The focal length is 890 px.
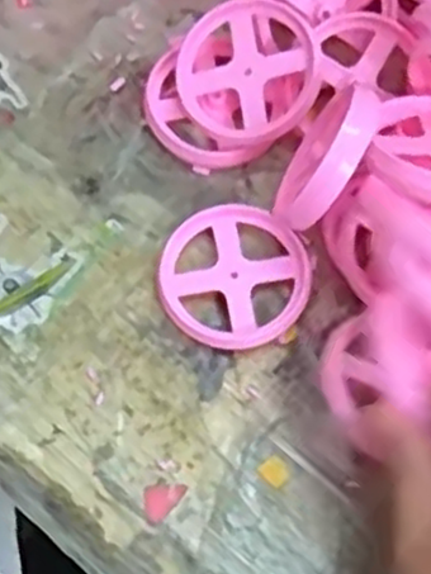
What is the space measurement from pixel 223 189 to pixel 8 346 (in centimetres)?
12.2

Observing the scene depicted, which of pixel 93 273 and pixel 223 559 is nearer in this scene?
pixel 223 559

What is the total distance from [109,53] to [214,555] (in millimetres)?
246

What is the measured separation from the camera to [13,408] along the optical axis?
370 millimetres

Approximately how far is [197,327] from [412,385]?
0.100m

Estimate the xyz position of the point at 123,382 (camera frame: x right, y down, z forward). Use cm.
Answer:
(-3.9, 4.1, 37.7)

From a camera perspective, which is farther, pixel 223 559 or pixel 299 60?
pixel 299 60

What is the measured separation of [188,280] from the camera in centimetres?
38.9

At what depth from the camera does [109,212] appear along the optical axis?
1.350 ft

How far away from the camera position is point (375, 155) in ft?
1.170

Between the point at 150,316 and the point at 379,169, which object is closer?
the point at 379,169

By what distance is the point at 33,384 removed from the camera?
37.5cm

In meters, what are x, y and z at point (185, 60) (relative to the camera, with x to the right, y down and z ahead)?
(-0.014, -0.103, 0.419)

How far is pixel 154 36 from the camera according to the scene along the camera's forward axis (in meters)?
0.451

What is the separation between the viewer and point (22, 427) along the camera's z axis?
0.367 m

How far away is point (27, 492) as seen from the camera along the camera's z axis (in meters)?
0.357

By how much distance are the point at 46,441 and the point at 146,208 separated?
11.7cm

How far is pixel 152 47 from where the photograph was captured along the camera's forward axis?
44.9cm

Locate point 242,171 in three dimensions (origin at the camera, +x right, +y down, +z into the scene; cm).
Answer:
(1.3, -5.3, 42.2)

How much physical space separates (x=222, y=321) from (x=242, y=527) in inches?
3.53

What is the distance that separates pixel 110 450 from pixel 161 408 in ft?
0.090
